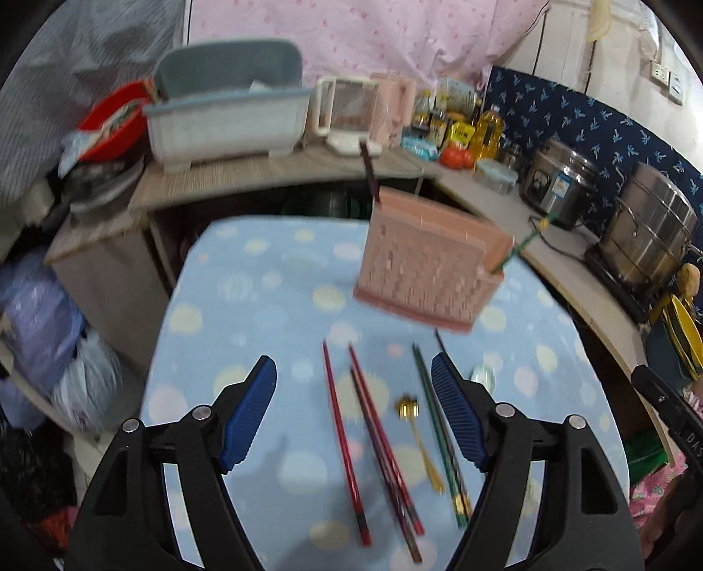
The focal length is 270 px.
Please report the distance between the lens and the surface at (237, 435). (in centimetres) Approx. 6.7 centimetres.
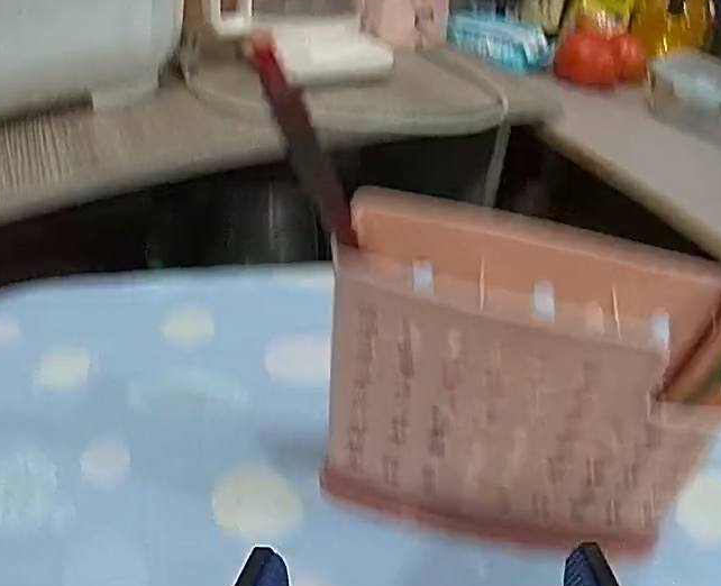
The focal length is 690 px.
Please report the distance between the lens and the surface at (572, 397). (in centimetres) Approx. 27.3 centimetres.
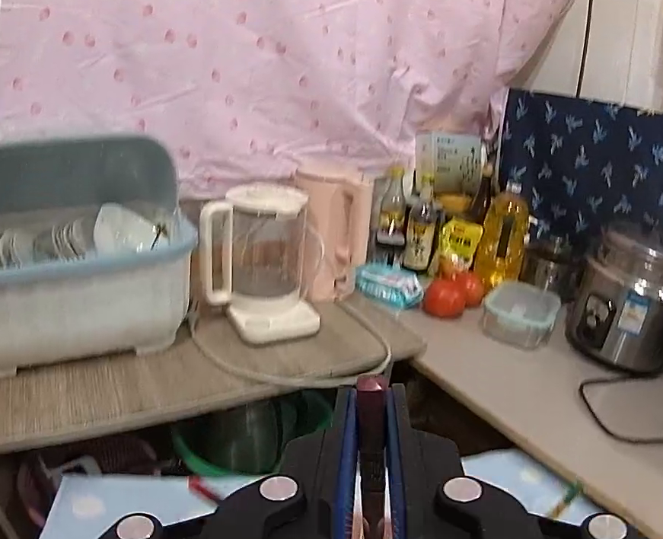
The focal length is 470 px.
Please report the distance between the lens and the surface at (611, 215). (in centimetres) Approx. 102.7 centimetres.
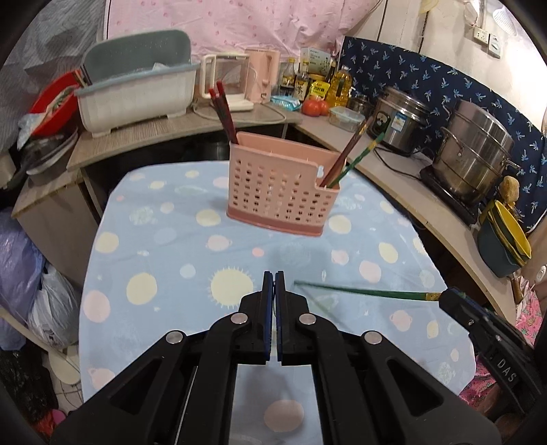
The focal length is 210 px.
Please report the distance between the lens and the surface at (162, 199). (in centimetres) Approx. 39.0 centimetres.
